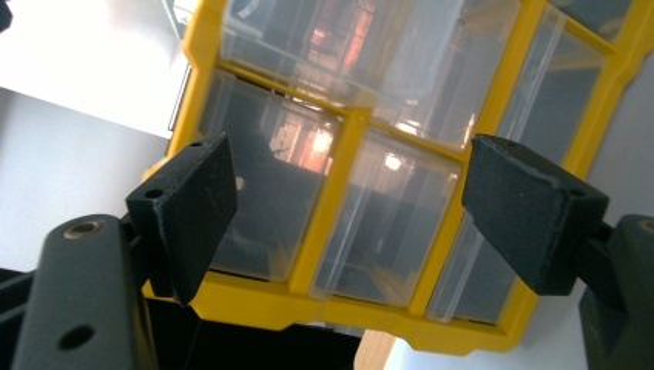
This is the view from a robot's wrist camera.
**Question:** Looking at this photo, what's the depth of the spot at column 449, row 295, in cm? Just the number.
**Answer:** 24.7

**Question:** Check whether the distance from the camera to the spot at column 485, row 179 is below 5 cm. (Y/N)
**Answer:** N

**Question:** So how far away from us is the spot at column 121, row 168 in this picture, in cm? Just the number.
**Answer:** 145.2

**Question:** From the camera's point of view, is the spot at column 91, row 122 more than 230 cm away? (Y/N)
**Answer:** N

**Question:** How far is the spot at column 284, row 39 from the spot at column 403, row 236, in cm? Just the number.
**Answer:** 15.0

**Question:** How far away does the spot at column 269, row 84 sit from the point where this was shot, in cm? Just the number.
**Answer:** 19.1

